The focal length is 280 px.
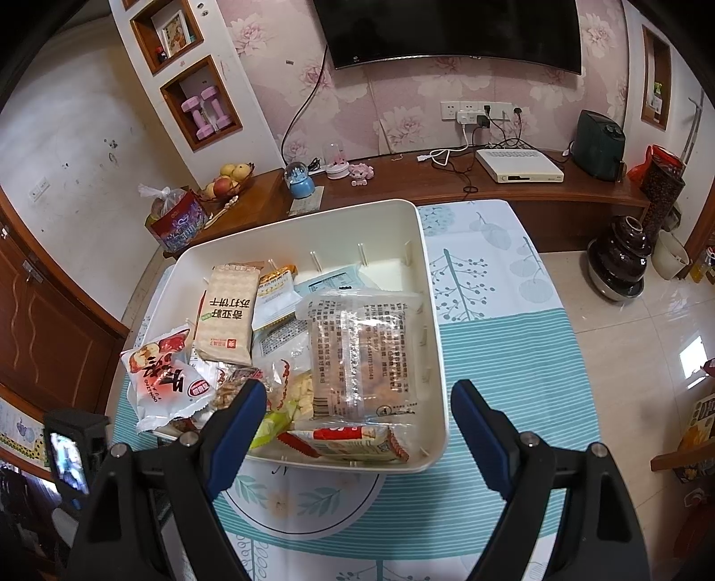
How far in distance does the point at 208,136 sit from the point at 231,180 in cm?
32.7

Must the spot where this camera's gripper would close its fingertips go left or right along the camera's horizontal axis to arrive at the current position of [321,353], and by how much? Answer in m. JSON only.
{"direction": "left", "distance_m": 0.028}

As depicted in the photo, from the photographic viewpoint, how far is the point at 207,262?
1.112 ft

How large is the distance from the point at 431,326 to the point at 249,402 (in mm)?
129

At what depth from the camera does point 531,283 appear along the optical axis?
0.885 ft

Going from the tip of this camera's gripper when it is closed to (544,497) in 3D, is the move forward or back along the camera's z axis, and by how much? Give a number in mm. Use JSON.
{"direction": "back", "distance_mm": 85}

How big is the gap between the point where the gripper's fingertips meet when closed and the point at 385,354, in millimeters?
61

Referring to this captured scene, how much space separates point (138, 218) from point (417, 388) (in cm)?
245.3

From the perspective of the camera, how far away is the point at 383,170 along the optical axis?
40.50 inches

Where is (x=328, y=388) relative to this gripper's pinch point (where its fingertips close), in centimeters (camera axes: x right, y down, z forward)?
(-2.2, 2.0, 5.6)

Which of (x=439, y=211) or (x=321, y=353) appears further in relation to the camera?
(x=439, y=211)

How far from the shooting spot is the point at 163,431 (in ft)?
0.61

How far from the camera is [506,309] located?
0.26 metres

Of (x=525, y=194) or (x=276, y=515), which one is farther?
(x=525, y=194)

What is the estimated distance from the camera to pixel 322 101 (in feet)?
2.96

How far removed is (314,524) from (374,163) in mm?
1226

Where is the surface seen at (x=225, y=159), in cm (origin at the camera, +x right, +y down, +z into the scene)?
(-59.9, -67.0, 100.0)

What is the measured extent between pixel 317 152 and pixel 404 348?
1.21m

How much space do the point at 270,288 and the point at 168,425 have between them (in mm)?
177

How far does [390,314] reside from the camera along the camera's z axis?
196mm

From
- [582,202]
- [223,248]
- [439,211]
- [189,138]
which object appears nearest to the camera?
[223,248]

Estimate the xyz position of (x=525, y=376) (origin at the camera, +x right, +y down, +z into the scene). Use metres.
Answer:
(0.159, 0.066, 0.218)

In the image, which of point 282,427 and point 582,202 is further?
point 582,202

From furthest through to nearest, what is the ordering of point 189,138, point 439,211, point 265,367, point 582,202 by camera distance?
point 189,138 → point 582,202 → point 439,211 → point 265,367

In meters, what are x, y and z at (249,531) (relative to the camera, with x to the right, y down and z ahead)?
(-0.108, 0.221, 0.186)

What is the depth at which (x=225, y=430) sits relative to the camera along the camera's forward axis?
0.07m

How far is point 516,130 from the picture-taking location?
916 millimetres
